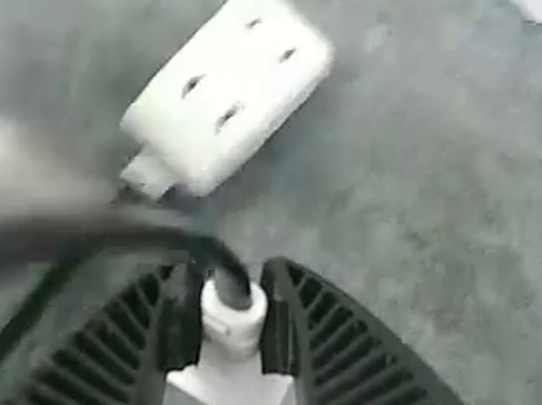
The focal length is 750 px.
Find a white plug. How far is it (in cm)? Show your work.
Location: (247, 69)
Edge pixels: (133, 187), (300, 15)
Size in pixels = sqrt((300 - 133)^2 + (187 - 15)^2) = 240 px
Real size: about 6.2 cm
Distance = focal length * real size / size in pixels = 750 * 6.2 / 240 = 19.4 cm
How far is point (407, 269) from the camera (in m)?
0.204
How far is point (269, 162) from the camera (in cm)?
20.7
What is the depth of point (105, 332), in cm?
10.8
